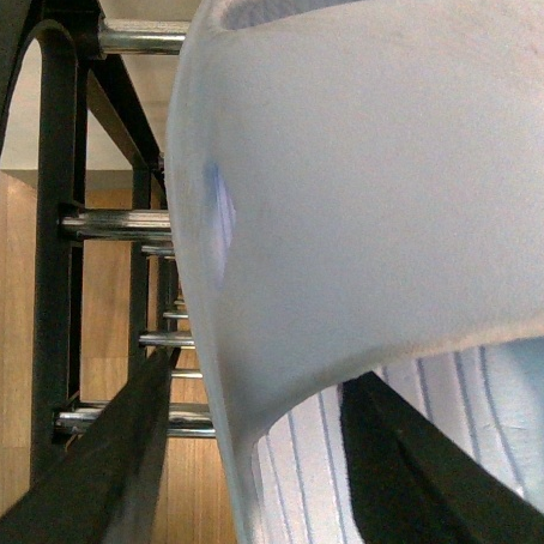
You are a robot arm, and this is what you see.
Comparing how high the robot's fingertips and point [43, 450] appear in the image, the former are higher.
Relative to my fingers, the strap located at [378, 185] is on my right.
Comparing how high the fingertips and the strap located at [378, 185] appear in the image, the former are lower.
